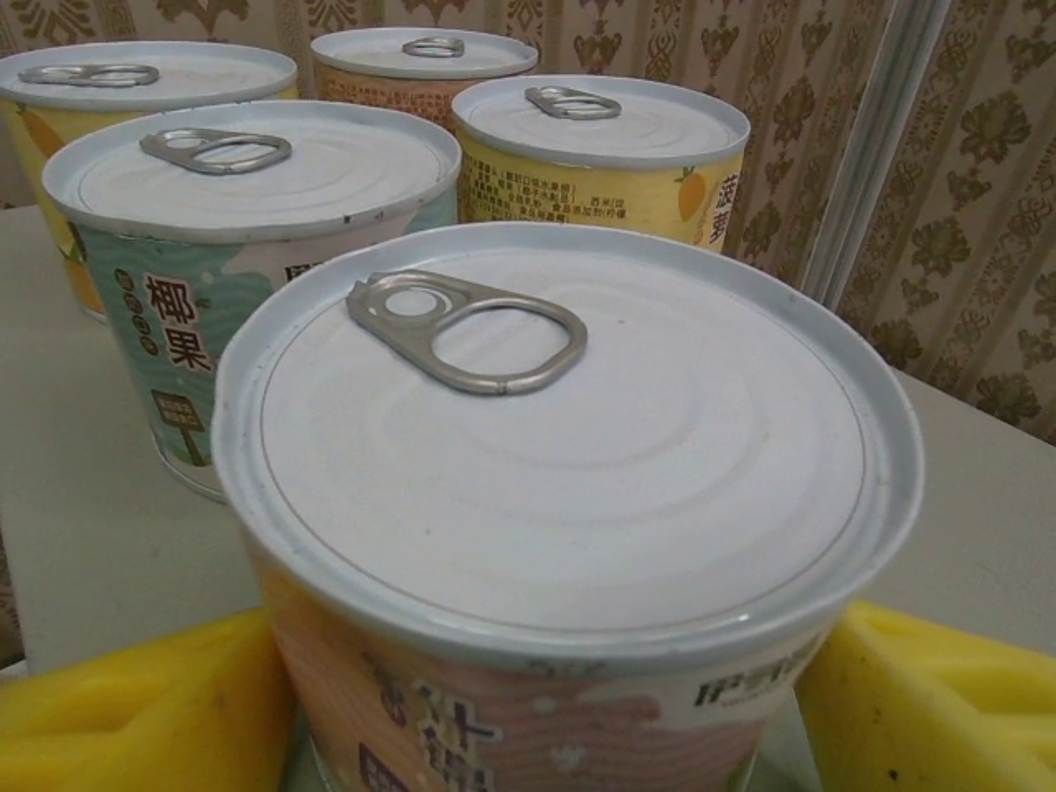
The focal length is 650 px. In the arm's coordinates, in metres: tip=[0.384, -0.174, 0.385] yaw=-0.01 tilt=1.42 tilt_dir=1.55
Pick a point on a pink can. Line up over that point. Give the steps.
Pink can: pixel (563, 479)
Going straight down, the gripper lands at: (545, 632)
Offset right in the image ≈ 0.000 m
Offset up in the image ≈ -0.012 m, after correcting for the viewing angle (in raw pixels, the point is above the landing spot)
Image right, in the arm's axes = (cos(yaw), sin(yaw)) = (cos(-0.01), sin(-0.01)) = (1.000, -0.010)
Image up, in the arm's axes = (-sin(yaw), cos(yaw)) = (0.010, 1.000)
Move = offset right × image right + offset up × image up = 0.000 × (1.000, -0.010) + (-0.012) × (0.010, 1.000) = (0.000, -0.012) m
Goal = tip + move = (0.384, -0.174) + (0.000, -0.012) = (0.384, -0.186) m
Distance to move = √(0.000² + (-0.012)²) = 0.012 m
Lined up to begin with (within 0.02 m)? 0.012 < 0.02, so yes
